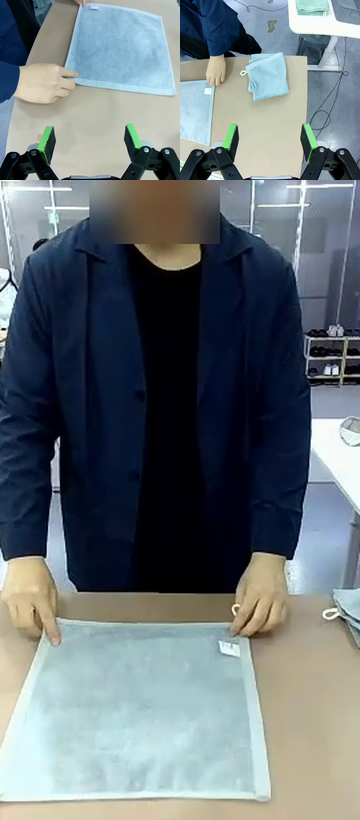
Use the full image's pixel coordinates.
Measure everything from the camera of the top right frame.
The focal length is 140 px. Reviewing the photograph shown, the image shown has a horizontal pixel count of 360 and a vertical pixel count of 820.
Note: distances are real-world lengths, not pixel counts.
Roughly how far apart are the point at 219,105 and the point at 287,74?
1.135 ft

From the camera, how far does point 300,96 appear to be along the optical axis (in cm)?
56.0

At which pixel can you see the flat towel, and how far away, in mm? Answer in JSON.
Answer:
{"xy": [189, 111], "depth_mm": 641}

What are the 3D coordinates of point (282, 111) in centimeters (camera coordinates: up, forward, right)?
(-8.8, 56.2, 5.1)

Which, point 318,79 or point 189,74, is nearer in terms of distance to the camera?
point 189,74

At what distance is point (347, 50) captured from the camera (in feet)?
4.66

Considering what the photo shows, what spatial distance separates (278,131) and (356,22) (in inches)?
26.71

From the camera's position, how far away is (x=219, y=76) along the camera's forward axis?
58.2cm

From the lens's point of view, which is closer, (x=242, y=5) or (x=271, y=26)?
(x=271, y=26)

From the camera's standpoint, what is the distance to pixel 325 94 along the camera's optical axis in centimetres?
138.8

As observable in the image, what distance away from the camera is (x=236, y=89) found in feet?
2.02

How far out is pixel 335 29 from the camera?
58.8 cm

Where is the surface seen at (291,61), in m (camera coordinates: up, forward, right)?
(0.130, 0.595, 0.097)

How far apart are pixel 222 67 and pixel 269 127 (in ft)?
1.09

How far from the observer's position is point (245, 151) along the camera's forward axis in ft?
1.83

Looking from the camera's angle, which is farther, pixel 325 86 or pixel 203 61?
pixel 325 86

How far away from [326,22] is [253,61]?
43.0 cm

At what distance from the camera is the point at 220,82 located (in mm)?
603
